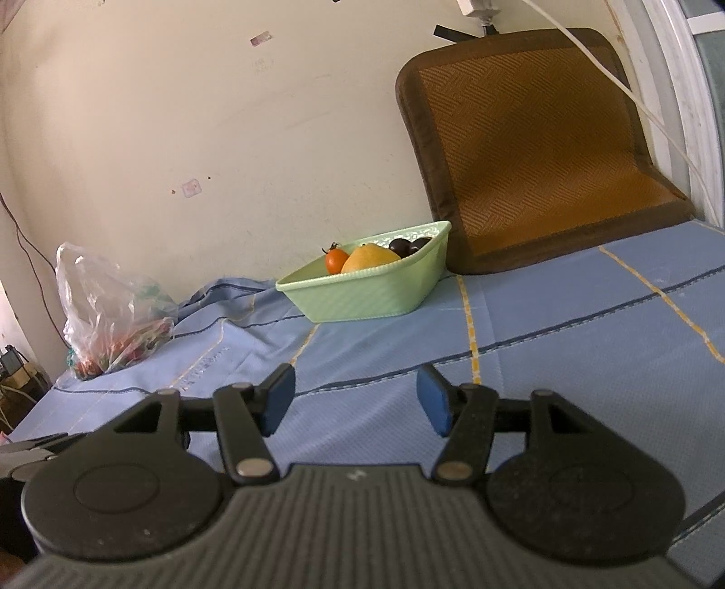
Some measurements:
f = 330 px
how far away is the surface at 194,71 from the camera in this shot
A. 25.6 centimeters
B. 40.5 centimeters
B
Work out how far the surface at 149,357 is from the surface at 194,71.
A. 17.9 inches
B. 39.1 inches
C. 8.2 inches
A
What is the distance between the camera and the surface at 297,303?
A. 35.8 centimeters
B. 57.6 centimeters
A
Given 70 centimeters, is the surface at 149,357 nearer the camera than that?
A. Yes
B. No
A
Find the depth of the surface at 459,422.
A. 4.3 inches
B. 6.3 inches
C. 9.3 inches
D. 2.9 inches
D
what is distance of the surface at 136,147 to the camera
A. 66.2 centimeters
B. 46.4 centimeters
B
